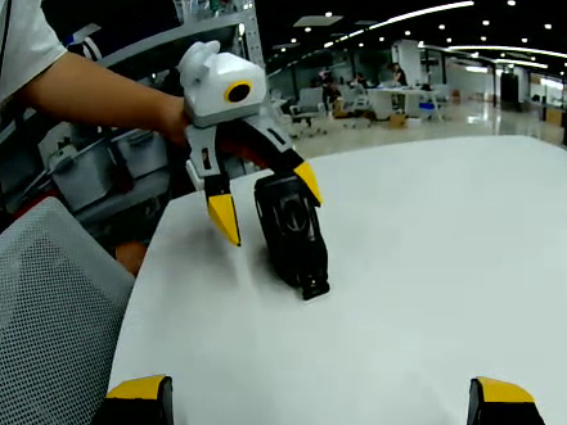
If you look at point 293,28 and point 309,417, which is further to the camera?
point 293,28

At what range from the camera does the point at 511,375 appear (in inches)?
3.99

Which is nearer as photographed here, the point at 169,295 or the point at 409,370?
the point at 409,370

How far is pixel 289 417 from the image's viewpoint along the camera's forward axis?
12.9 cm

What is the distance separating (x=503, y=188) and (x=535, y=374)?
0.328 metres

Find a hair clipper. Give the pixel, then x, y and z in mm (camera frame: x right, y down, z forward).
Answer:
[296, 229], at (10, 14, 224)

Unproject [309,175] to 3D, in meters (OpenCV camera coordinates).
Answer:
(0.026, -0.038, 0.278)

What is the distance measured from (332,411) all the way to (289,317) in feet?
0.295

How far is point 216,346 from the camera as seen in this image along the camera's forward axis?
195 millimetres

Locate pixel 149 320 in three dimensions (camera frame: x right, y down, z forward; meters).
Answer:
(-0.138, 0.103, 0.236)

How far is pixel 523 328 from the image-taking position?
0.413 ft

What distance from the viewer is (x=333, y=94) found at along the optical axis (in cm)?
507.7

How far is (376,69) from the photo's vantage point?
516.8 cm

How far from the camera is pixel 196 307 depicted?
243 millimetres

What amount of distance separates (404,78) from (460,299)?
5.817m

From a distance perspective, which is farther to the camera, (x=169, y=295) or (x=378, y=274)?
(x=169, y=295)

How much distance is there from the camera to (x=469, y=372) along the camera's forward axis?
0.117 metres

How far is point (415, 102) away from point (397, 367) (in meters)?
5.072
